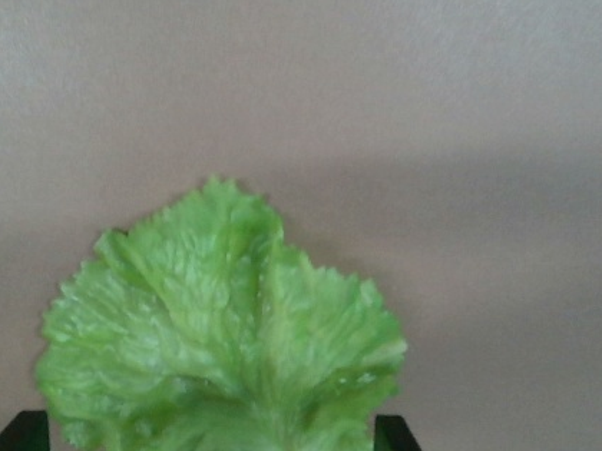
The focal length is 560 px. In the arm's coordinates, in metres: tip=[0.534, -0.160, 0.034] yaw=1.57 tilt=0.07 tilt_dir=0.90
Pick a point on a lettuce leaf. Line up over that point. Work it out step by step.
Lettuce leaf: pixel (225, 367)
Going straight down, the gripper lands at: (216, 386)
Gap right in the picture: about 0.003 m
Gap up in the picture: about 0.007 m
Picture right, in the arm's axes = (cos(yaw), sin(yaw)) = (cos(1.57), sin(1.57)) = (0.001, 1.000)
Picture up, in the arm's axes = (-sin(yaw), cos(yaw)) = (-1.000, 0.001)
Move = gap right * picture right + gap up * picture up = 0.003 * (0.001, 1.000) + 0.007 * (-1.000, 0.001) = (-0.007, 0.003) m
Target = tip + move = (0.534, -0.160) + (-0.007, 0.003) = (0.527, -0.157) m
Length of the move = sqrt((-0.007)^2 + 0.003^2) = 0.008 m
Lined up to begin with (within 0.02 m)? 0.008 < 0.02, so yes
